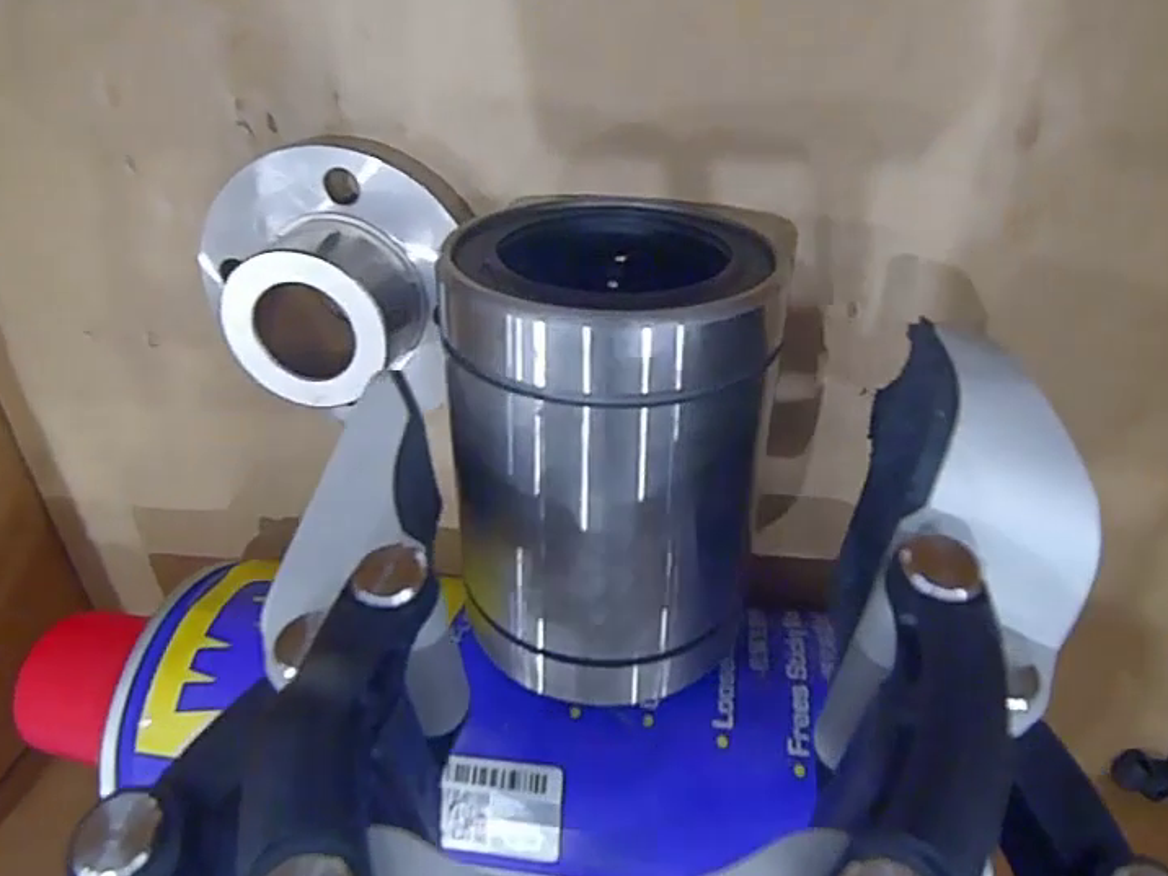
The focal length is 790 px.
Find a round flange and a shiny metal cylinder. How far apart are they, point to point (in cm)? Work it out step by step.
Round flange: at (320, 245), depth: about 13.1 cm
Shiny metal cylinder: at (610, 340), depth: about 9.3 cm
Gap in the image plane: about 5.2 cm
Depth gap = 13.1 - 9.3 = 3.8 cm
Straight-line distance = sqrt(gap in the image plane^2 + depth gap^2) = sqrt(5.2^2 + 3.8^2) = 6.4 cm
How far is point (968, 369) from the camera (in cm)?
9.2
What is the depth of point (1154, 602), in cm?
15.9
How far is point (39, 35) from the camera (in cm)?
13.4
